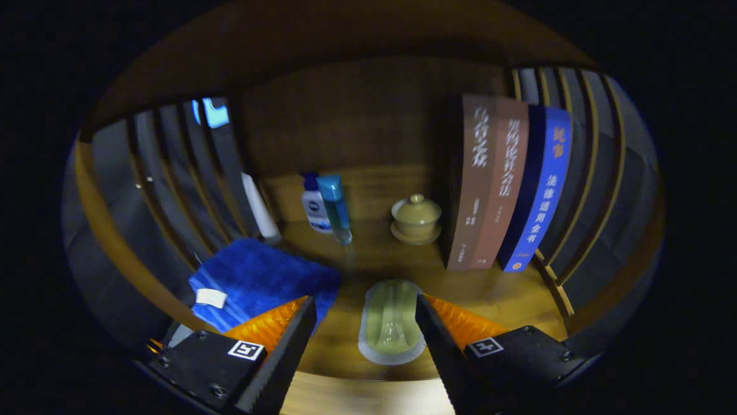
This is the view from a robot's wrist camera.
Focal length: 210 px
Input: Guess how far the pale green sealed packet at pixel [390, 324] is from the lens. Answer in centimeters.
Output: I'd say 16.4 centimetres.
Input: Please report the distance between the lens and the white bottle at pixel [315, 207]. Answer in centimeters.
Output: About 35.1 centimetres.
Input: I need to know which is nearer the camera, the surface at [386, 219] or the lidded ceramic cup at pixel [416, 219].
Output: The lidded ceramic cup at pixel [416, 219] is nearer.
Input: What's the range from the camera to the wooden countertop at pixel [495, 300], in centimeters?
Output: Estimated at 21.0 centimetres.
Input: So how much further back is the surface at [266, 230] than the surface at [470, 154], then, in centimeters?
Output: Estimated 17.6 centimetres.
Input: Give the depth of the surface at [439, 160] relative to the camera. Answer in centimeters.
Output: 33.4 centimetres or so.
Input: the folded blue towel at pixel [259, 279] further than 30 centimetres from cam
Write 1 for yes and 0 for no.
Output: 0
